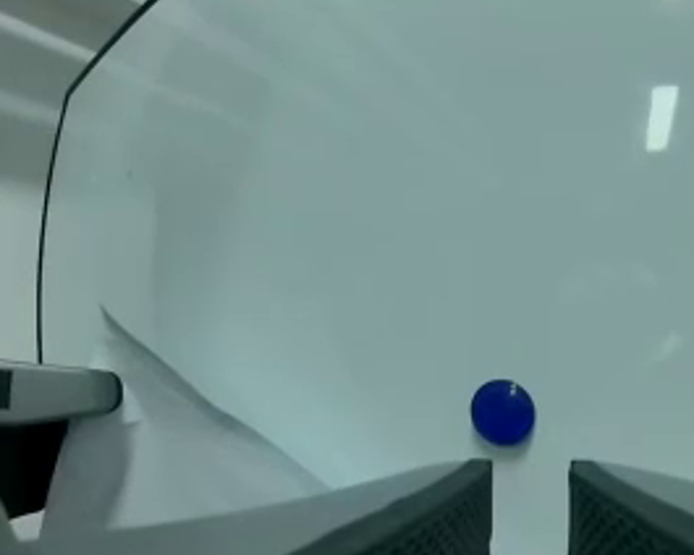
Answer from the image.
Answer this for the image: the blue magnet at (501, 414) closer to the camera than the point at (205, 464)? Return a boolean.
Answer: true
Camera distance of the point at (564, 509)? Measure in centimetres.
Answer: about 14 centimetres
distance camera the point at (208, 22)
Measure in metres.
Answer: about 0.36 metres
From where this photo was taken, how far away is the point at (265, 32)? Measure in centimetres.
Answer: about 29 centimetres
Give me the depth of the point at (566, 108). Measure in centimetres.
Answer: about 15 centimetres
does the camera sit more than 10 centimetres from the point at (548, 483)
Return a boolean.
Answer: true
